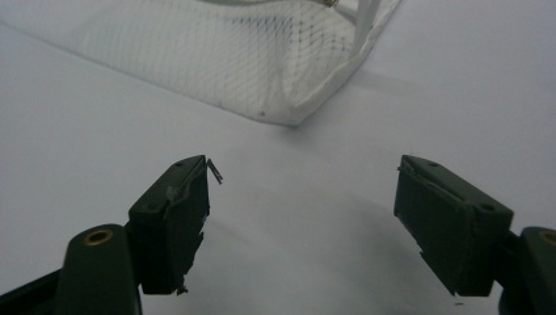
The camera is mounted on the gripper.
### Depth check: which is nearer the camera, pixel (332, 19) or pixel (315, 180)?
Pixel (315, 180)

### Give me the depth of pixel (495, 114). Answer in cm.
13.5 cm

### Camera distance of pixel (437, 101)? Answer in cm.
14.4 cm

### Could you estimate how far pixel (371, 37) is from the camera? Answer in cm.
17.3 cm

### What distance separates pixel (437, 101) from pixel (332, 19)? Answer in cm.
8.2 cm

